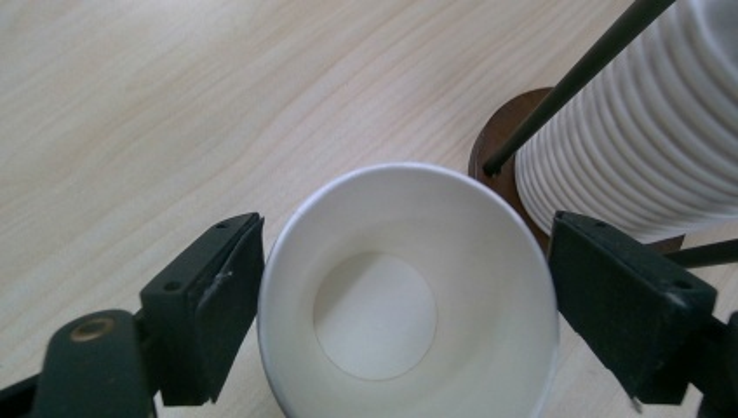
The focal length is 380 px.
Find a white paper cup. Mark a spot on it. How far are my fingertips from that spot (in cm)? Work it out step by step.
Where the fingertips would meet: at (401, 234), depth ≈ 11.4 cm
White paper cup: at (411, 272), depth ≈ 13.0 cm
Forward = object depth - fingertip depth = 13.0 - 11.4 = 1.6 cm
Right of the fingertips ≈ 0.5 cm
Down from the fingertips ≈ 1.4 cm
Total distance = √(forward² + right² + down²) = √(1.6² + 0.5² + 1.4²) = 2.2 cm
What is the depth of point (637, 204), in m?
0.126
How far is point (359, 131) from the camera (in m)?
0.190
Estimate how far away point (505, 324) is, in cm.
9.2
